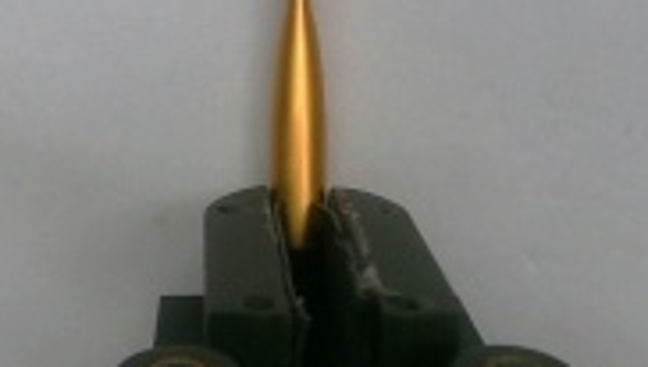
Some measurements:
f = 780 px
Q1. How far back from the lens is point (542, 276), in cm? Answer in a sentence.
A1. Point (542, 276) sits about 11.4 cm away.

Q2. Checking: how far is point (432, 147) from point (26, 154), in cm? Answer in a sentence.
A2. It comes to 5.7 cm.

Q3. For this image, determine the depth of point (432, 147). Give it in cm. Tell me briefly.
A3. Depth: 11.2 cm.

Q4. How far off is point (582, 16) from whoever took this picture, in cm? Answer in a sentence.
A4. The depth is 11.4 cm.

Q5. Checking: how far is point (176, 151) from my camera right now, in cm? Tell me briefly.
A5. 10.8 cm from the camera.

Q6. Say the depth of point (26, 154). Give it in cm. Answer in a sentence.
A6. It's about 10.6 cm away.

